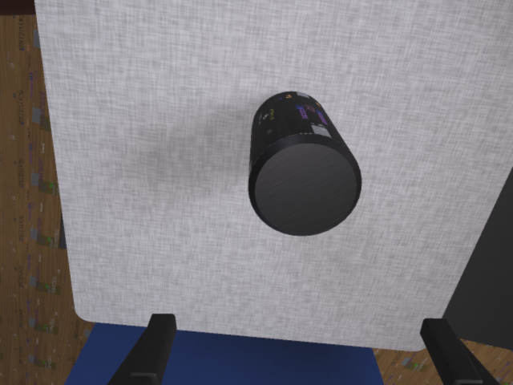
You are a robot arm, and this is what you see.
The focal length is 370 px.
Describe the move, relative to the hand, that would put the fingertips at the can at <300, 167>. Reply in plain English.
Seen from the gripper's frame, the fingertips reach the can at <300, 167> by moving 0.8 cm right, 1.1 cm up and 10.2 cm forward.

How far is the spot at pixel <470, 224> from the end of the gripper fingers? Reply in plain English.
The Euclidean distance from the gripper fingertips to the spot at pixel <470, 224> is 31.4 cm.

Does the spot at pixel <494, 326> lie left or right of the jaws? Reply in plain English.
Horizontally, the spot at pixel <494, 326> is offset from the gripper to the right.

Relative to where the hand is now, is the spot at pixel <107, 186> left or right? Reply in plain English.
To reach the spot at pixel <107, 186>, the hand has to go left.

